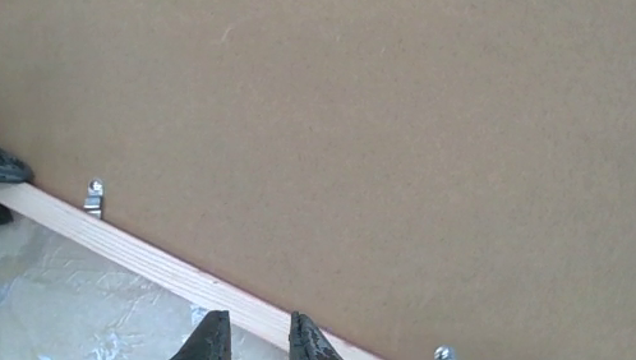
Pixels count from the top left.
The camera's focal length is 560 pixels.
* **the surface at 628,65 distance to camera:** 244 mm
* **deeper object, the surface at 508,37 vs the surface at 10,17:** the surface at 10,17
* **distance the surface at 236,342 to the surface at 508,37:** 179 mm
* **line length the surface at 628,65 to the surface at 497,150:** 63 mm
* **estimated depth of the surface at 445,21:** 258 mm
